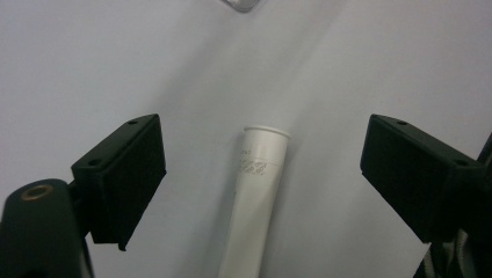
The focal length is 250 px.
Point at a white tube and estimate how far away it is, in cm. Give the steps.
Pixel: (263, 151)
Opposite edges: (234, 200), (272, 207)
Size in pixels = √((272 − 234)² + (207 − 200)²) = 39 px
Physical size ≈ 2.0 cm
Depth = focal length × physical size / size in pixels = 250 × 2.0 / 39 = 12.8 cm
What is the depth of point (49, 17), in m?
0.17
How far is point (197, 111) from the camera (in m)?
0.16
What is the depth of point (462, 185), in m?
0.06
